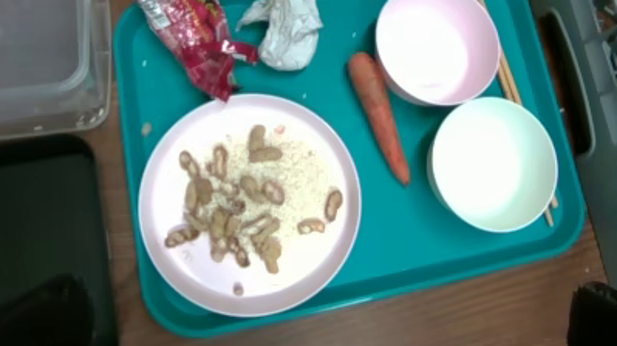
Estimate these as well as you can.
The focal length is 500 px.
Rotate the picture 90 degrees clockwise: which edge, bottom or top, is the white plate at (201, 278) now closer to?
A) top
B) bottom

A) top

To centre the white bowl at (490, 158), which direction would be productive to pan, right or left?
A) left
B) right

B) right

Does the part of the white plate at (201, 278) lie within pixel columns 0 to width / 2?
A) yes
B) no

A) yes

For the white bowl at (490, 158) to be kept by the crop, which half of the frame should be trimmed off, right or left?
A) right
B) left

B) left

